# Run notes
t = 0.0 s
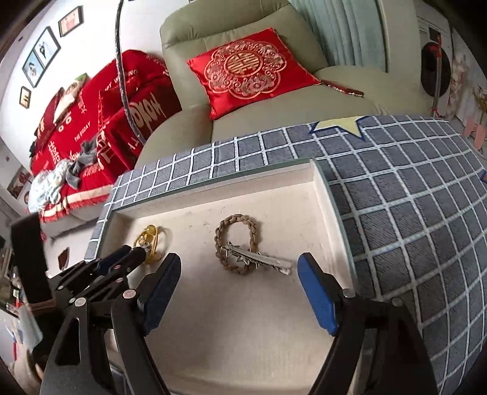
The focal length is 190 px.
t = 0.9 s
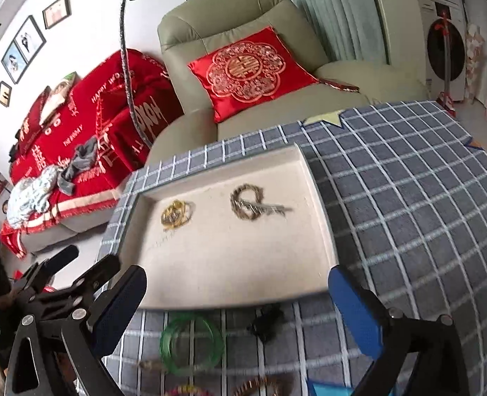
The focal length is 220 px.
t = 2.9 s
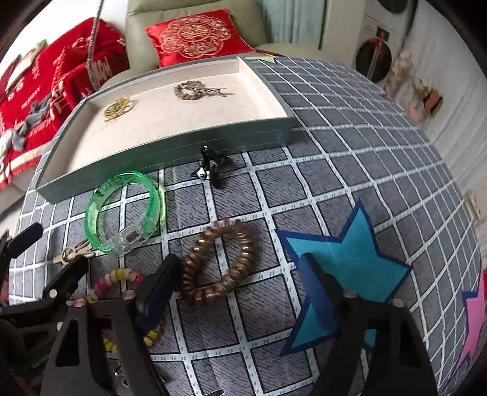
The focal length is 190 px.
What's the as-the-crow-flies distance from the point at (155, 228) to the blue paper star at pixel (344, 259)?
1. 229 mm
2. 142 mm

2.

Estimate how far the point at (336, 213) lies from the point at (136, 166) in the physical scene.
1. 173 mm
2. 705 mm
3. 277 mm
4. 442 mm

1.

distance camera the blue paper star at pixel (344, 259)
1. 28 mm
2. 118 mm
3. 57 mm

2.

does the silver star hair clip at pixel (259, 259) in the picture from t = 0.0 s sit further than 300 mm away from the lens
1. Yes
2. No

2.

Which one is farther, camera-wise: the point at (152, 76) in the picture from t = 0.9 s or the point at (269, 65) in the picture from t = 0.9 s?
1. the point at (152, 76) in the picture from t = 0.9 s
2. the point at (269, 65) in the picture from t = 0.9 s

1.

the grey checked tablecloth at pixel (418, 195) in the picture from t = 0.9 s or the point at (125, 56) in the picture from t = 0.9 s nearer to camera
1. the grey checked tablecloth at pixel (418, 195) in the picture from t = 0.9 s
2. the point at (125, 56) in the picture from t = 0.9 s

1.

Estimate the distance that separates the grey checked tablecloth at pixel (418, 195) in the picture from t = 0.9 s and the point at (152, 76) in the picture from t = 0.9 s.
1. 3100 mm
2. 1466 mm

2.

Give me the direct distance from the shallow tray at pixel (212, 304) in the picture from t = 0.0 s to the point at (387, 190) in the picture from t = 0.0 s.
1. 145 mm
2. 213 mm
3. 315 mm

2.

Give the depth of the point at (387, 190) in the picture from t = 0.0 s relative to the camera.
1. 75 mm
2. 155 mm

2.

